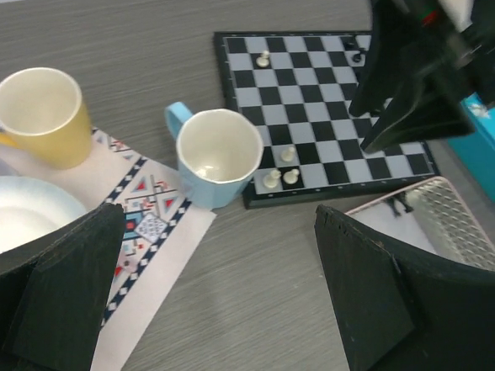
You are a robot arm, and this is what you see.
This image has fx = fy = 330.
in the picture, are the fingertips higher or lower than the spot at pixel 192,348 The fingertips are higher in the picture.
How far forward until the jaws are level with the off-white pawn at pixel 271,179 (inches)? About 6.9 inches.
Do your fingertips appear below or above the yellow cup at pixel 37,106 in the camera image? In the camera image, the fingertips are below the yellow cup at pixel 37,106.
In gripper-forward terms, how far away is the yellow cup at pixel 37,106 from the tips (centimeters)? 20.9 centimeters.
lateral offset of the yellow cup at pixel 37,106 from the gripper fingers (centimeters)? 20.6 centimeters to the left, roughly.
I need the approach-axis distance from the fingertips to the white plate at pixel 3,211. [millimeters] Approx. 111 millimeters.
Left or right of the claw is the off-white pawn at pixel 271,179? It's right for the off-white pawn at pixel 271,179.
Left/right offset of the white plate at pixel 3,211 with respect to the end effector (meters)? It's 0.234 meters to the left.
